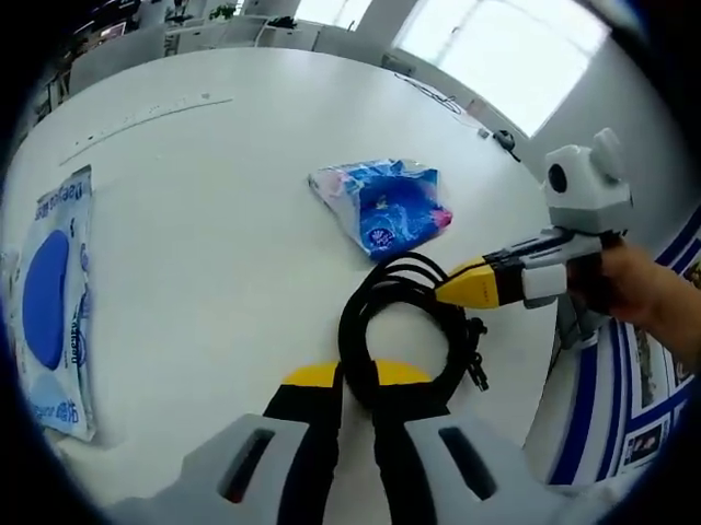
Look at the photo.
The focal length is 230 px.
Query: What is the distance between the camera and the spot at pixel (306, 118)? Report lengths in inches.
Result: 10.6 in.
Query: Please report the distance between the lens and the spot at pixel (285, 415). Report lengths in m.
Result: 0.063 m.
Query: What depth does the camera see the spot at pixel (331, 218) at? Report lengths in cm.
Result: 18.7 cm.
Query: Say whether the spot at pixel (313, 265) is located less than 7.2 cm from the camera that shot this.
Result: No.
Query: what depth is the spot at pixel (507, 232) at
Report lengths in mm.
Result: 333 mm.
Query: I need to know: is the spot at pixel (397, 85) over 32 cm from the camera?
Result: Yes.
